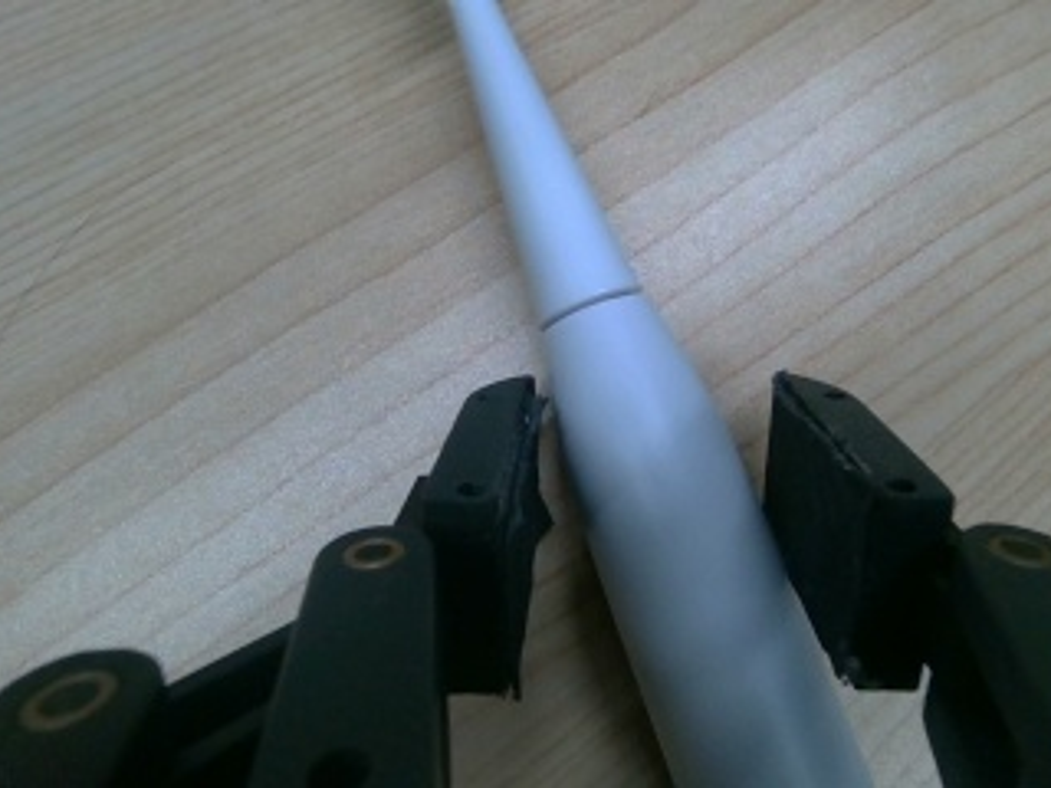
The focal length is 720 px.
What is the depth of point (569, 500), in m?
0.097
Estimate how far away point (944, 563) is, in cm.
6.9
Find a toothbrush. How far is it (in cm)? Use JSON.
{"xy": [727, 664], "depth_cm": 7.9}
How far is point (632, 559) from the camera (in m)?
0.083
